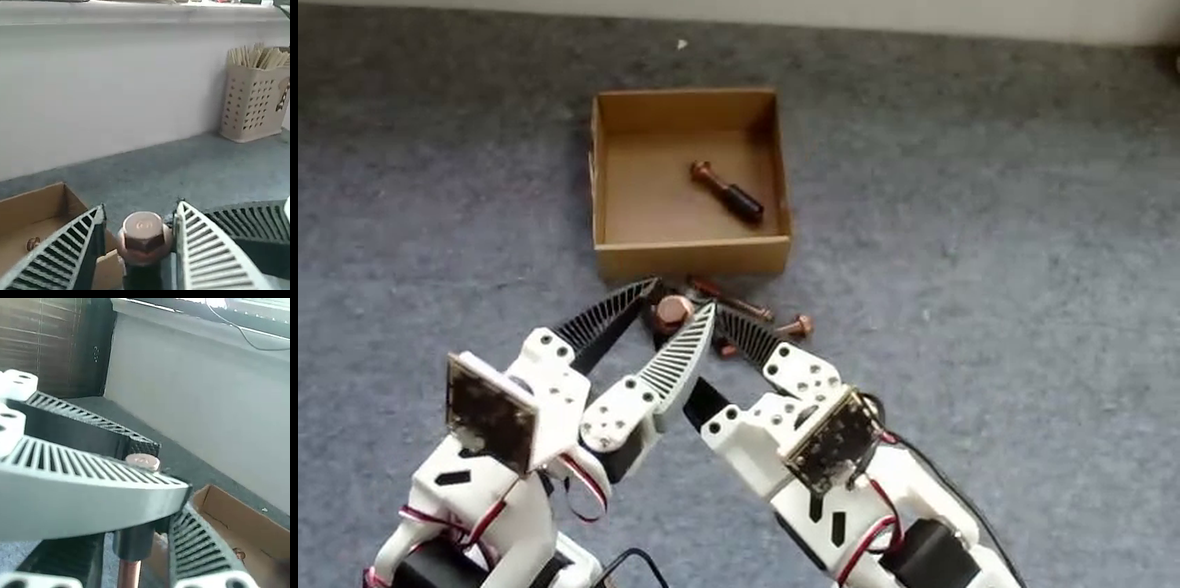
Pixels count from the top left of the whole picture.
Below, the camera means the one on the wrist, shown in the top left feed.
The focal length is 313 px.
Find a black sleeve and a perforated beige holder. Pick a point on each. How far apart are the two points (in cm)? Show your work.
Black sleeve: at (148, 282), depth ~ 11.6 cm
Perforated beige holder: at (259, 94), depth ~ 62.4 cm
Offset in the image plane ~ 32.0 cm
Depth offset = 62.4 - 11.6 = 50.8 cm
Straight-line distance = sqrt(offset in the image plane**2 + depth offset**2) = sqrt(32.0**2 + 50.8**2) = 60.0 cm
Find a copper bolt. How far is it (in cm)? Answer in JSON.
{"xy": [144, 235], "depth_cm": 11.2}
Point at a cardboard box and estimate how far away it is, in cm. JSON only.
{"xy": [5, 230], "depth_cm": 40.3}
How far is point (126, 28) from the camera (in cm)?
50.6
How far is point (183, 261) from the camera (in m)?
0.091
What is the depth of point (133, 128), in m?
0.604
